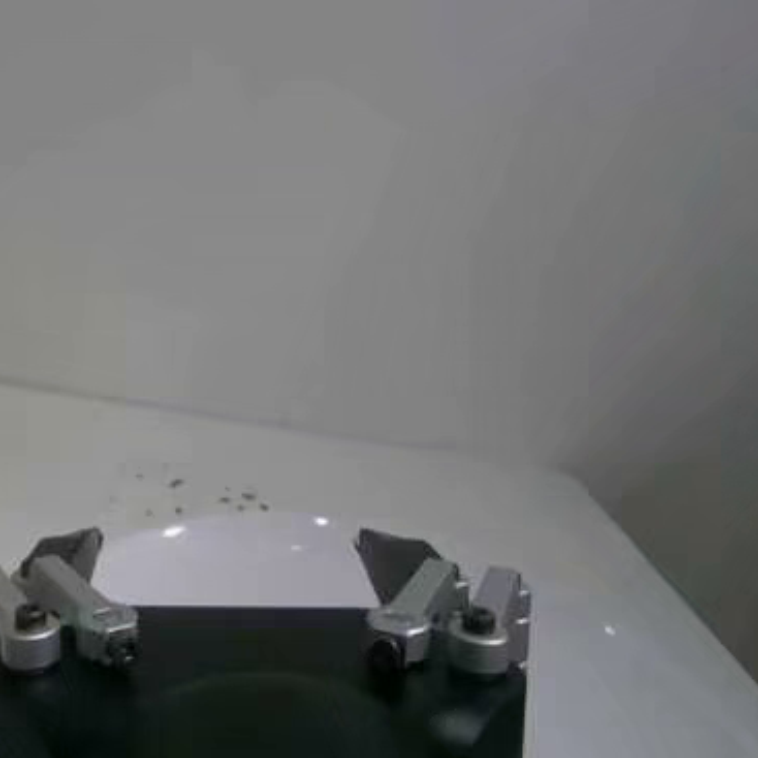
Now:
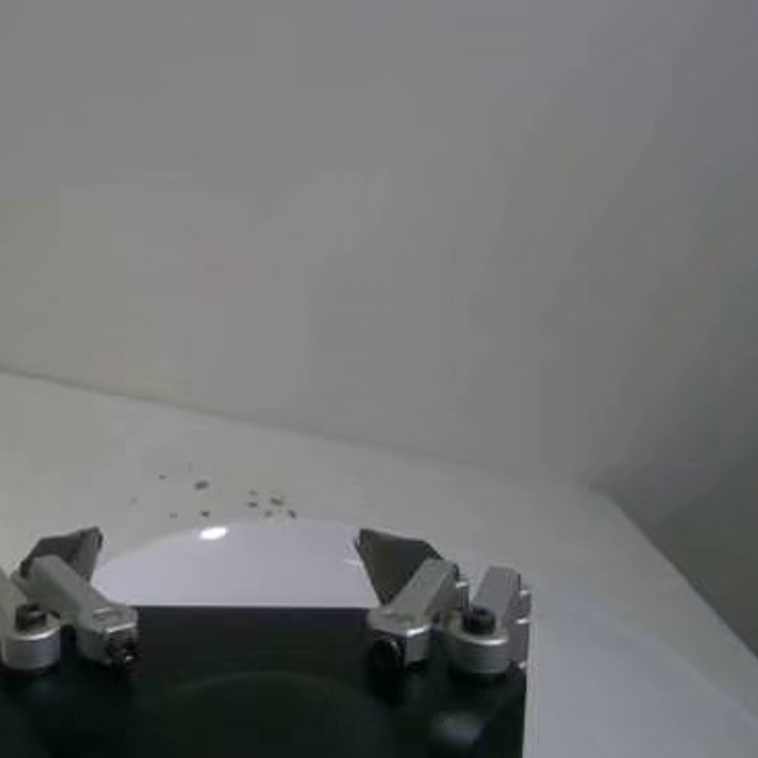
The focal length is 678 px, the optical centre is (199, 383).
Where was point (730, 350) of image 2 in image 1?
[680, 331]
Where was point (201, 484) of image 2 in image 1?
[176, 482]
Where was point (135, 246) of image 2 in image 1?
[105, 252]
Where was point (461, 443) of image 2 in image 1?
[430, 430]
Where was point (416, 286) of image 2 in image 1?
[379, 280]
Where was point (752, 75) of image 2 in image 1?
[689, 67]
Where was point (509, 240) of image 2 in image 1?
[466, 233]
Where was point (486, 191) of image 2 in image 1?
[442, 186]
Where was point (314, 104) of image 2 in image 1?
[273, 107]
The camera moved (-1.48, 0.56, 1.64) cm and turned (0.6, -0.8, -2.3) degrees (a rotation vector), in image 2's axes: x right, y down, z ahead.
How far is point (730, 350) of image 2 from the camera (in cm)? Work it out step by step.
Match in image 1: (680, 331)
Lens distortion: small
With the camera's turn undone = (680, 331) rotated by (-0.6, 0.8, 2.3) degrees = (696, 357)
Shift in x = 696 - 730 = -34 px
Pixels from centre = 696 - 199 = 497 px
Depth = (focal length * move right - pixels from centre * move ahead) / shift = (678 * (-1.48) - 497 * 1.64) / (-34) = (-1003.44 - 815.08) / (-34) = -1818.52 / (-34) = 53.5 cm
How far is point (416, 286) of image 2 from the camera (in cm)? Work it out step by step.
Match in image 1: (379, 280)
Lens distortion: small
With the camera's turn undone = (379, 280) rotated by (-0.6, 0.8, 2.3) degrees = (393, 294)
Shift in x = 393 - 416 = -23 px
Pixels from centre = 393 - 199 = 194 px
Depth = (focal length * move right - pixels from centre * move ahead) / shift = (678 * (-1.48) - 194 * 1.64) / (-23) = (-1003.44 - 318.16) / (-23) = -1321.6 / (-23) = 57.5 cm
